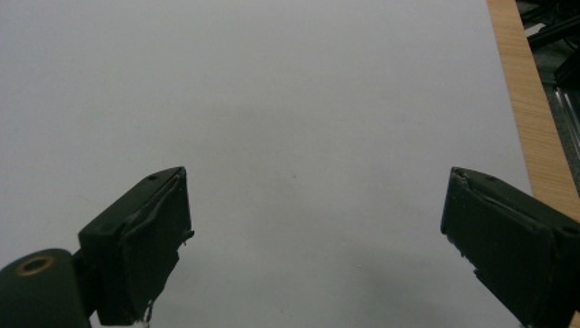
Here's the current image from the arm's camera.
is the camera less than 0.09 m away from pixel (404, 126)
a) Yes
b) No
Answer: b
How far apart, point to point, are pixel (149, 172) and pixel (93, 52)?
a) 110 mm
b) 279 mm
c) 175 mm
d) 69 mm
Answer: a
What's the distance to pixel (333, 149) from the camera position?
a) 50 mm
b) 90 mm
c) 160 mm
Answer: c
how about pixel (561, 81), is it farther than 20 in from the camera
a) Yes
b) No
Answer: a
